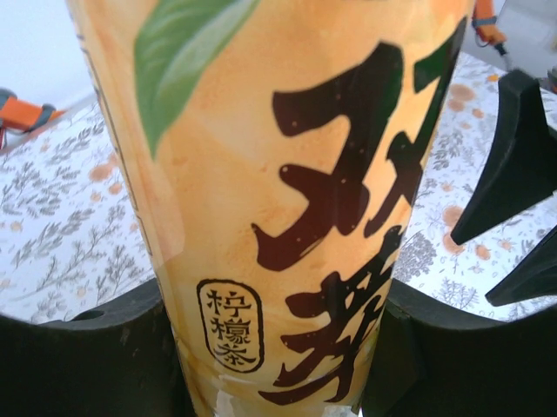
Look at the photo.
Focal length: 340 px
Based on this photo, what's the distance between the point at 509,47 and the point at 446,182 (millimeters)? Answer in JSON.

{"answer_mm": 413}

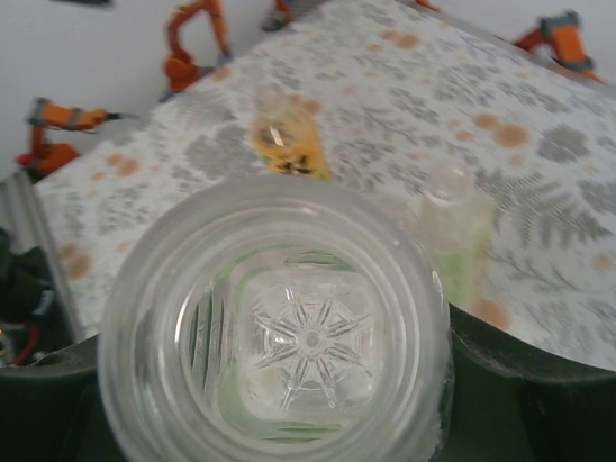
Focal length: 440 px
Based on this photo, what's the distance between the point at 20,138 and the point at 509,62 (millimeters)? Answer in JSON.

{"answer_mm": 801}

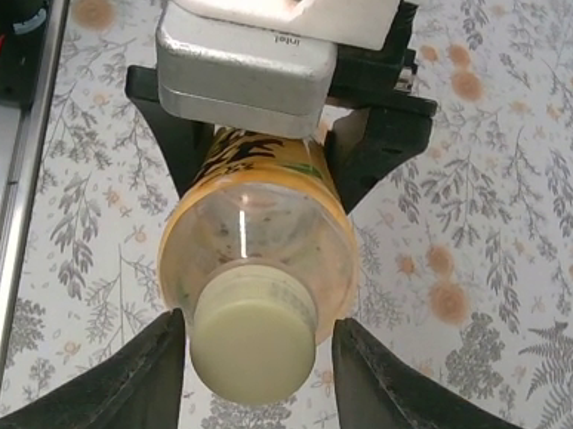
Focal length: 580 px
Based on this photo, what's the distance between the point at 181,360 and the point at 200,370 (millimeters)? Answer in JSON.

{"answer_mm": 6}

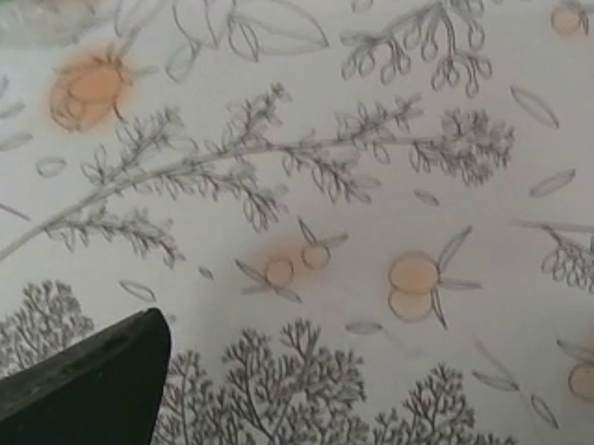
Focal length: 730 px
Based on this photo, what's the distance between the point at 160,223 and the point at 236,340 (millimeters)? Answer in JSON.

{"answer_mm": 33}

